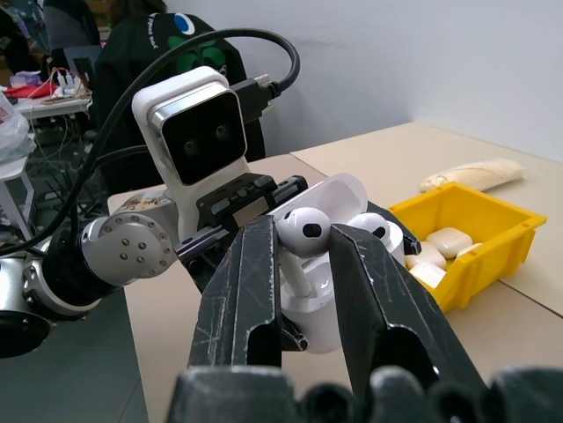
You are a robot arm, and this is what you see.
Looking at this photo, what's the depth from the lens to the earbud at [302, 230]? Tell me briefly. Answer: Around 9.7cm.
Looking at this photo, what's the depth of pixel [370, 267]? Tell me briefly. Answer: Around 7.0cm.
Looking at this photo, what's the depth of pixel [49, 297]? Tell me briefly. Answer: Around 26.9cm.
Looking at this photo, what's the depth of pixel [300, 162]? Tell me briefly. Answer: Around 73.6cm.
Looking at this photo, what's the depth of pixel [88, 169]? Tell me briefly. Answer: Around 22.5cm.
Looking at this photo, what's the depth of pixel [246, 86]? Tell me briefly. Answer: Around 18.3cm.
